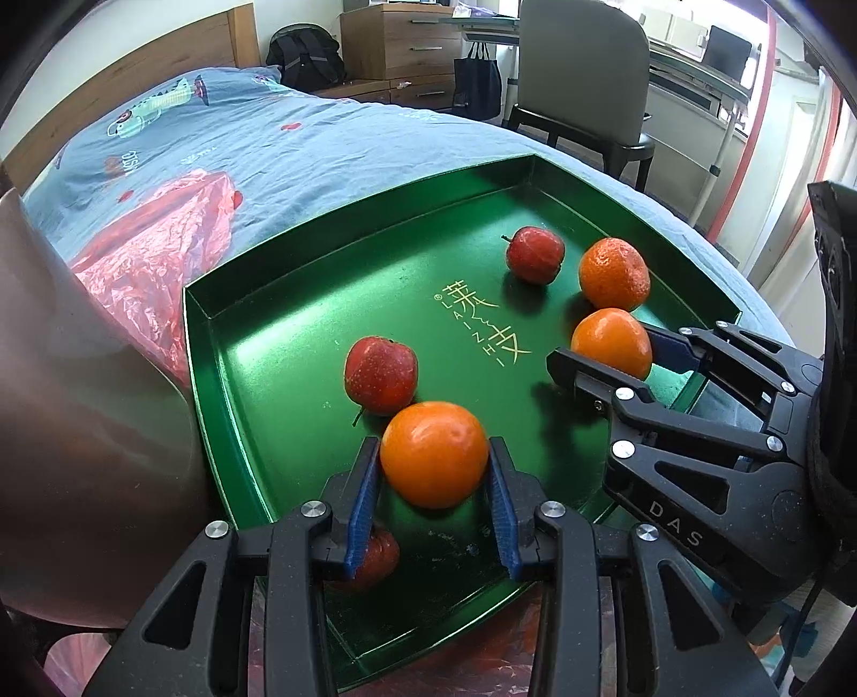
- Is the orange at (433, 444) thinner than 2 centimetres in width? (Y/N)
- N
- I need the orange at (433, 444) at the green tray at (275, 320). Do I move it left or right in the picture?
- left
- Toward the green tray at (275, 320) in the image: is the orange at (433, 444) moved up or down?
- up
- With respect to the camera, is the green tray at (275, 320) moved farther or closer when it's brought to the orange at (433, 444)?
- closer
